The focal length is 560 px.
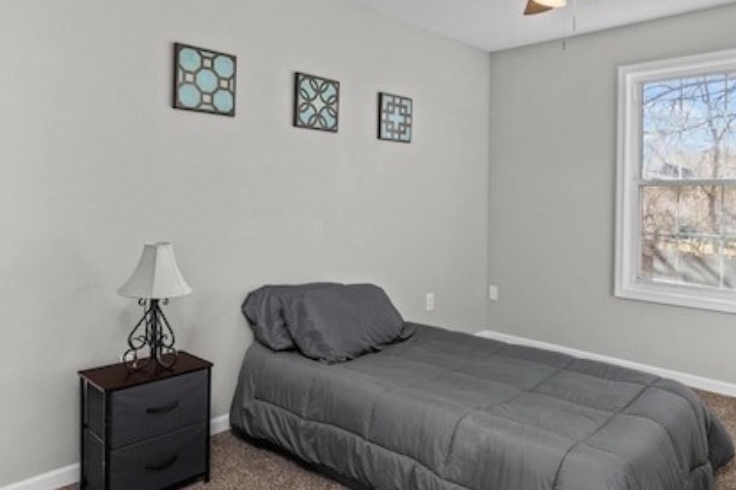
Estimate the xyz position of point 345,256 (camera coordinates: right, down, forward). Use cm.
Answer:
(-13, 7, 366)

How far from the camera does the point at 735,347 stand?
11.3 feet

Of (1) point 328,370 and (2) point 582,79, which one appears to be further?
(2) point 582,79

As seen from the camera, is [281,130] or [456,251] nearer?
[281,130]

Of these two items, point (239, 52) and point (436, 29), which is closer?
point (239, 52)

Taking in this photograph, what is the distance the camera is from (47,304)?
8.16 feet

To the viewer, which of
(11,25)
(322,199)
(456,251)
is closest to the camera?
(11,25)

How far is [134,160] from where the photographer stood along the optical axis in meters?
2.68

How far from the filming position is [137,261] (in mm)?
2724

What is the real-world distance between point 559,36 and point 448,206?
155cm

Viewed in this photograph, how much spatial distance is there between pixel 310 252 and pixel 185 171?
3.00ft

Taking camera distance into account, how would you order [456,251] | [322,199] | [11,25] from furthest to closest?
[456,251] → [322,199] → [11,25]

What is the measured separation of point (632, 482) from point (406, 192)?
2.63m

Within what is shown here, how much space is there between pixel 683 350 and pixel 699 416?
165cm

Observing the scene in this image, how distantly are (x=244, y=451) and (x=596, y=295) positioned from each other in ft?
8.70

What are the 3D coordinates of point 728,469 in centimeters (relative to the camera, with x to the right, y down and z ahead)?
(167, 104, 258)

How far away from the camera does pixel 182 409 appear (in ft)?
8.22

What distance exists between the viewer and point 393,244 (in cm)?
398

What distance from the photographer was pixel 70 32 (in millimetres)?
2455

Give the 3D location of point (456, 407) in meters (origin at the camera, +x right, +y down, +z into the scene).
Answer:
(0.34, 0.61, 2.17)

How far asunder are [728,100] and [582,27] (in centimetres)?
109

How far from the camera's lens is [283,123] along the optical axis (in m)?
3.24

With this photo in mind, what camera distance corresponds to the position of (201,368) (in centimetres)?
257
